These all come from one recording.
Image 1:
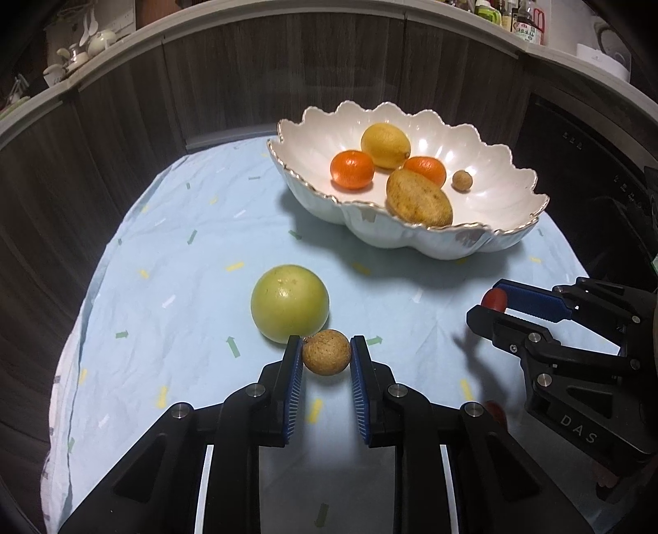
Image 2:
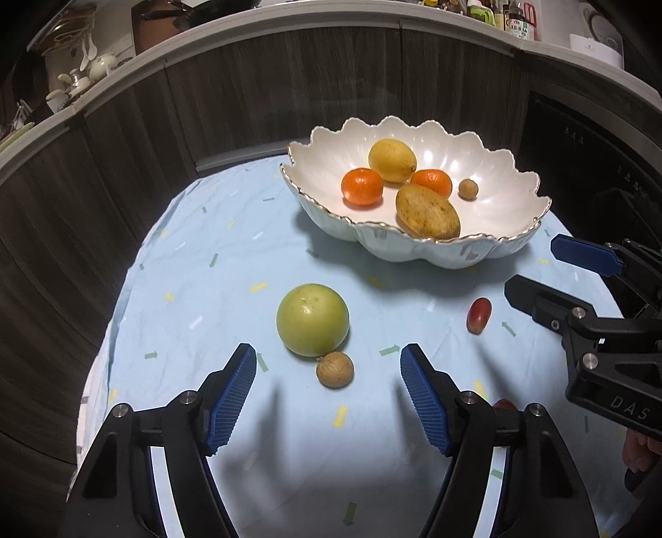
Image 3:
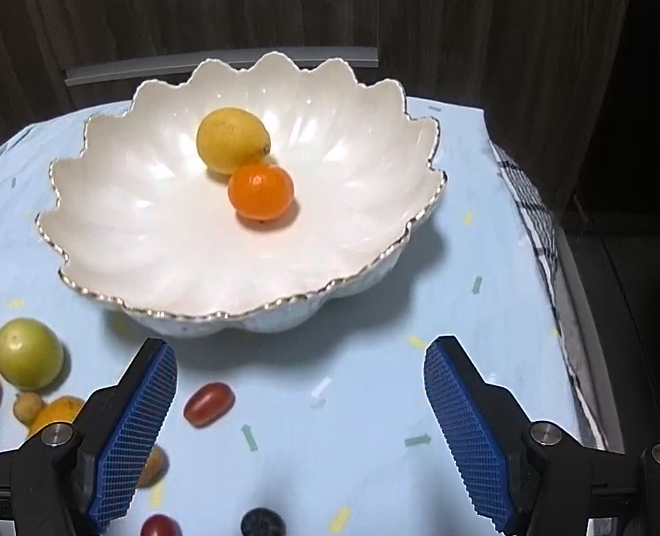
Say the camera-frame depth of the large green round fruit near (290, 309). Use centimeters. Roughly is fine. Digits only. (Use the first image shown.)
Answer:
13
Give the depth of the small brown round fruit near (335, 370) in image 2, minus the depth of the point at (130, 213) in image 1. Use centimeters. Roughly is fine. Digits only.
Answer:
-9
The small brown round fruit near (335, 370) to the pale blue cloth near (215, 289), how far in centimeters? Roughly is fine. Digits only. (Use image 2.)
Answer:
13
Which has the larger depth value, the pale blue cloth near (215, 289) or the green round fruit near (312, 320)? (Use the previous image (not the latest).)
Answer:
pale blue cloth
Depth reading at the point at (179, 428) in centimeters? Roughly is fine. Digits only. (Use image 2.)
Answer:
5
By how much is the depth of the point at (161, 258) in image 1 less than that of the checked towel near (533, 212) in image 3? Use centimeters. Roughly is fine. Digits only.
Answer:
14
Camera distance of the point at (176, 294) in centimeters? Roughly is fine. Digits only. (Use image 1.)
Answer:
17
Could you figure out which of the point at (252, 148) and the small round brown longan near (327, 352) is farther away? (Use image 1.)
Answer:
point at (252, 148)
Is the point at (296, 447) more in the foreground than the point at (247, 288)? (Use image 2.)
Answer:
yes
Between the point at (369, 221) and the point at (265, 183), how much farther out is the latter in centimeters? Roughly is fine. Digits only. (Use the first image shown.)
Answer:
13
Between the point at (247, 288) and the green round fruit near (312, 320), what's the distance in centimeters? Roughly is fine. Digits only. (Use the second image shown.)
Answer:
9
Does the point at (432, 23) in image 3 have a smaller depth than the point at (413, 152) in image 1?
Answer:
no
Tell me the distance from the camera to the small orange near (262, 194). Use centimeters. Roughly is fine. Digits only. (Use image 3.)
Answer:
30
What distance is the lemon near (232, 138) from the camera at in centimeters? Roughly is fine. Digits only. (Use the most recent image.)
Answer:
32
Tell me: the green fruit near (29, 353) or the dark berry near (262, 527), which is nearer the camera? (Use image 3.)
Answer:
dark berry
